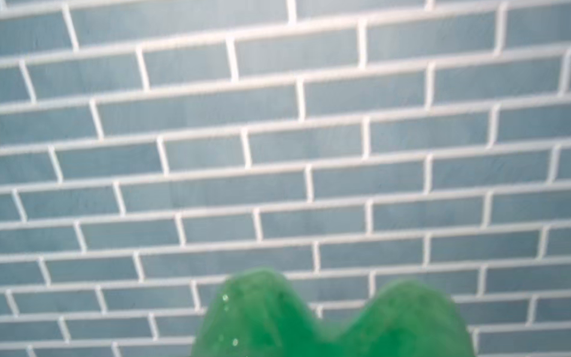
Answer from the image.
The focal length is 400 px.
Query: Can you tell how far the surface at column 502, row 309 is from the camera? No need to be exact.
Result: ~45 centimetres.
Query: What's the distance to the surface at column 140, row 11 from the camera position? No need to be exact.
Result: ~41 centimetres.
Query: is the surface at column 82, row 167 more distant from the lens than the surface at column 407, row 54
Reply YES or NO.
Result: YES.
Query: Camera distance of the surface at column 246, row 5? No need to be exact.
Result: ~40 centimetres.
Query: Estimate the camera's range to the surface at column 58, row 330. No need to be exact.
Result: ~54 centimetres.
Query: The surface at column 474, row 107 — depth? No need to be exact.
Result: ~40 centimetres.
